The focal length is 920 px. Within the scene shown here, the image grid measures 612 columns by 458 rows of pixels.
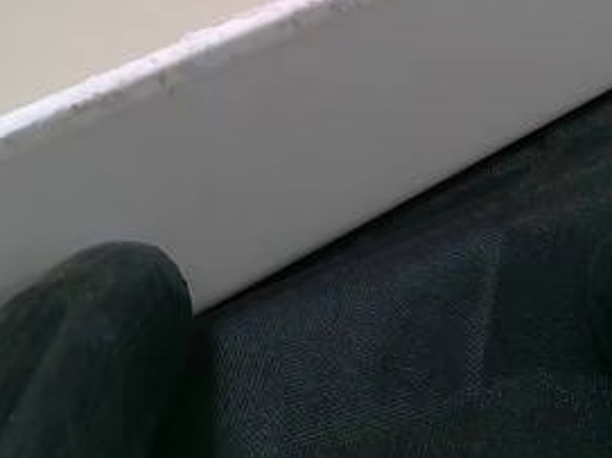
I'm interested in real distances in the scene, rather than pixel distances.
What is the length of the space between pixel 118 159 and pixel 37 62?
53mm

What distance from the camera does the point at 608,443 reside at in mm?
92

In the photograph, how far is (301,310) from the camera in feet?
0.356

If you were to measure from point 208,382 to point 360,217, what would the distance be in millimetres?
28

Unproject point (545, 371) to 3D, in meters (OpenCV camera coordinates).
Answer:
(0.026, 0.016, 0.100)

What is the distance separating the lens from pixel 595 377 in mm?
98

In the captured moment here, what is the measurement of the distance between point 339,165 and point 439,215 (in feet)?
0.061

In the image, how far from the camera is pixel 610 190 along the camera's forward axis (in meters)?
0.118

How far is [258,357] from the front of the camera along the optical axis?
0.104 m

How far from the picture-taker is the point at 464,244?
114mm

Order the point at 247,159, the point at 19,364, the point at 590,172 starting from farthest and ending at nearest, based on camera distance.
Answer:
1. the point at 590,172
2. the point at 247,159
3. the point at 19,364

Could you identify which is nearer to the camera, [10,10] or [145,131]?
[145,131]

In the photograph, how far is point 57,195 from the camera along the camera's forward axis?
84mm

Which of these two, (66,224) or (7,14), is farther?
(7,14)

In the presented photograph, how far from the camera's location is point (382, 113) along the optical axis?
10.5 cm

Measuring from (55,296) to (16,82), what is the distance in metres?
0.060

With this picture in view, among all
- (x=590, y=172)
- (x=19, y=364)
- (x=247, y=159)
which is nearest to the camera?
(x=19, y=364)

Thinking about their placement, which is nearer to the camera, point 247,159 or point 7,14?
point 247,159

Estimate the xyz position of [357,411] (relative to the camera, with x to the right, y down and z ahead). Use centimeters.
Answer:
(0.5, 2.0, 9.8)

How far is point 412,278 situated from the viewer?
4.35 inches

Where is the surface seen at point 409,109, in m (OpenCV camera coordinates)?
(0.012, -0.014, 0.108)

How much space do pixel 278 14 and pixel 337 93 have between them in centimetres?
1.4

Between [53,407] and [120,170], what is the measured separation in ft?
0.087
